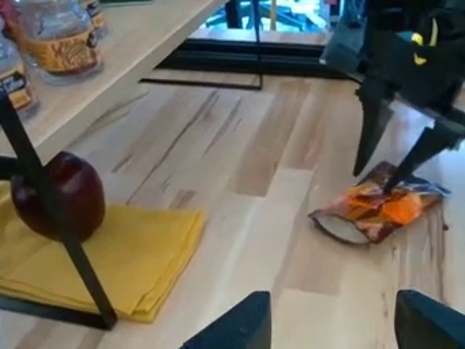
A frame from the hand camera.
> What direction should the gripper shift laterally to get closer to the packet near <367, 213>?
Right.
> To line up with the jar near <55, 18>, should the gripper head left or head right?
Left.
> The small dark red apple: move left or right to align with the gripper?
Right.
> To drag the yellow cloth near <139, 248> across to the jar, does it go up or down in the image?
Up.
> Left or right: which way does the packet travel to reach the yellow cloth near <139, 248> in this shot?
Left.
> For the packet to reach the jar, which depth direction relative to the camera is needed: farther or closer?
Closer.
